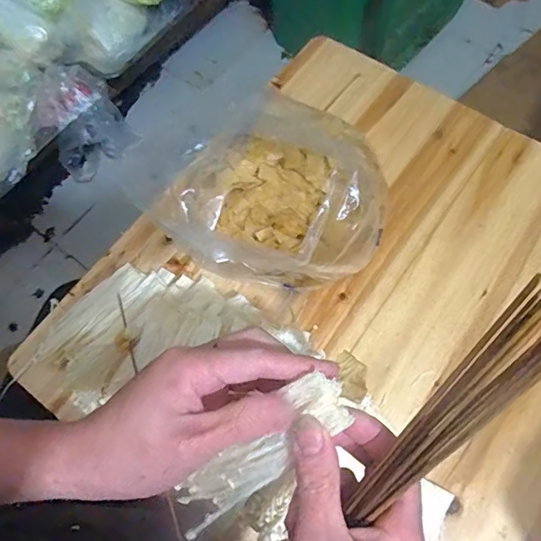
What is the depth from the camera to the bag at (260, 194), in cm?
61.3
